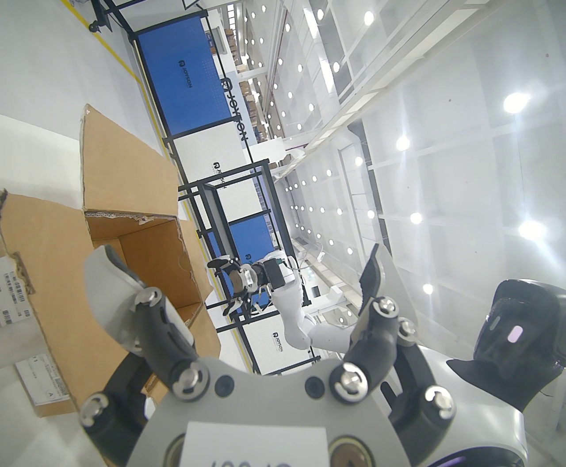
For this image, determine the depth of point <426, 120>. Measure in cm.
Roughly 409.4 cm.

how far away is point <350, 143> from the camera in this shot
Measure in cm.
Maybe 554.3 cm.

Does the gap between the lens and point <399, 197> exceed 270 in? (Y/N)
N

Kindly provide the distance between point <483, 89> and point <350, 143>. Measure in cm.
I get 274.2 cm.

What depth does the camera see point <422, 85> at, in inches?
The depth is 157.1 in.

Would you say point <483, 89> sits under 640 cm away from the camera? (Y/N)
Y

